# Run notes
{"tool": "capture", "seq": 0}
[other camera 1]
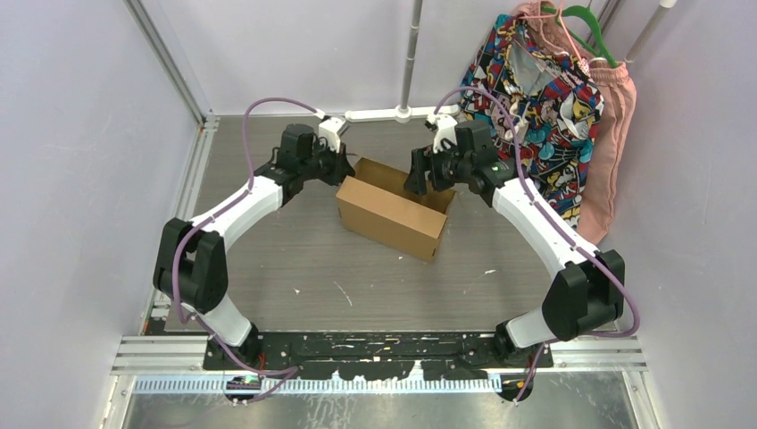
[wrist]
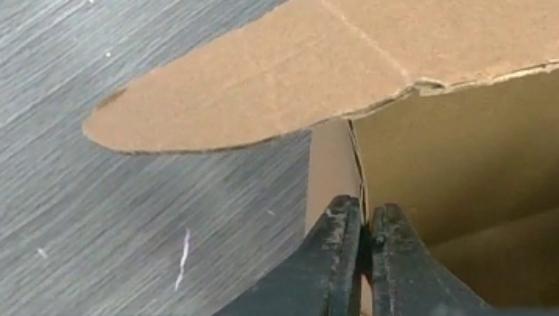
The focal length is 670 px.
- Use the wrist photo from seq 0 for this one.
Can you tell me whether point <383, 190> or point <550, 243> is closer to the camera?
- point <383, 190>
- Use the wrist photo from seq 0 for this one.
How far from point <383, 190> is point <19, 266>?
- ~15.4 cm
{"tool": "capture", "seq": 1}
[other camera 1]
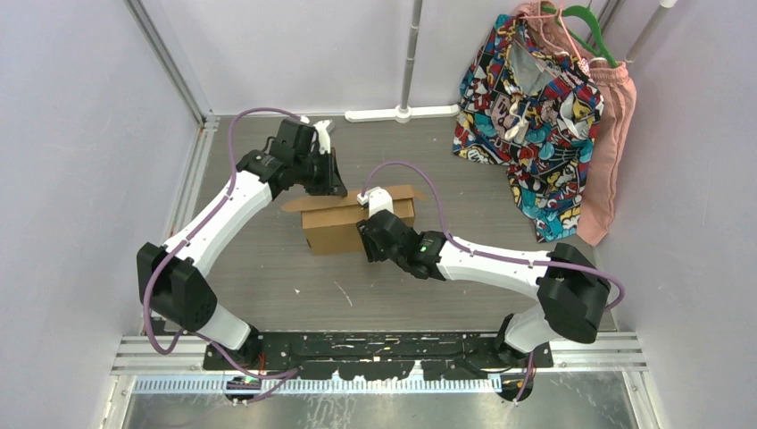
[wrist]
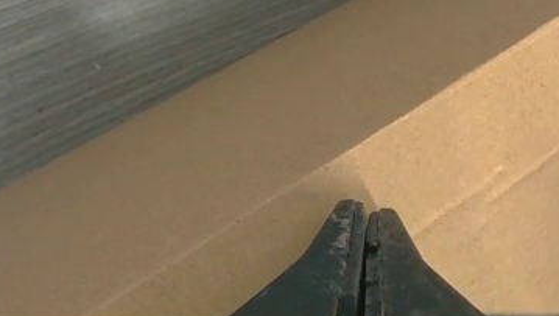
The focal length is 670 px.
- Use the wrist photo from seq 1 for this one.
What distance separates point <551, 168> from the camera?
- ~16.5 cm
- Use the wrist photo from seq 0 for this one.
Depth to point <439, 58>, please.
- ~11.4 cm
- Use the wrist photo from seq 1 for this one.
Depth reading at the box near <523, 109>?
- ~16.6 cm
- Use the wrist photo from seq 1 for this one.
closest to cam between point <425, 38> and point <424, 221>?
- point <424, 221>
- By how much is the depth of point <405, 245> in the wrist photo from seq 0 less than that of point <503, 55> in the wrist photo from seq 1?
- 5.8 cm
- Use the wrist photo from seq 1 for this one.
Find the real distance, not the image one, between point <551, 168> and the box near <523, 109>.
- ~1.7 cm
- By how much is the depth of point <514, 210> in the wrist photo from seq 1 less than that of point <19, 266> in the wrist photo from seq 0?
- 12.8 cm
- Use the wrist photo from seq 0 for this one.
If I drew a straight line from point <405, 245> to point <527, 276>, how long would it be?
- ~21.2 cm
